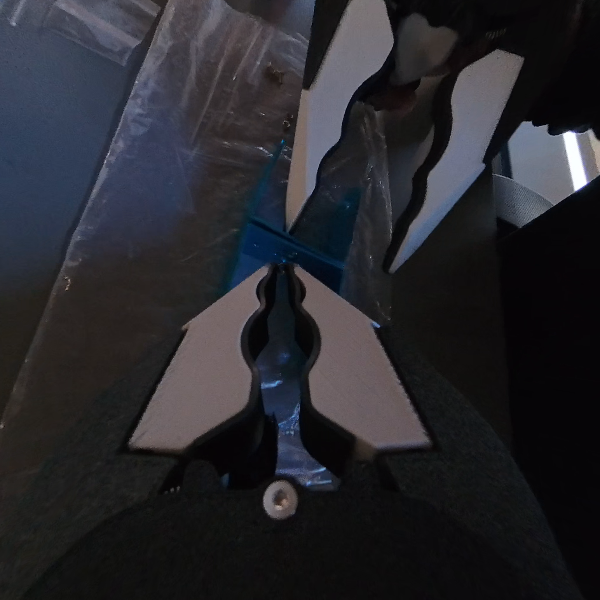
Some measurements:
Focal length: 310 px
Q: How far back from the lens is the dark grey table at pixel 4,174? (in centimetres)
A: ~12.7 centimetres
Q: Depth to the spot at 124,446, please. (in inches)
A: ~2.4 inches
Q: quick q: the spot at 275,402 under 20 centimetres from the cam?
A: yes
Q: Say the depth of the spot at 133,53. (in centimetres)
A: ~17.1 centimetres
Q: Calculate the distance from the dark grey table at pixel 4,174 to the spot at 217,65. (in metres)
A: ~0.140 metres
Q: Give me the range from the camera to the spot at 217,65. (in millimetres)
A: ~197 millimetres
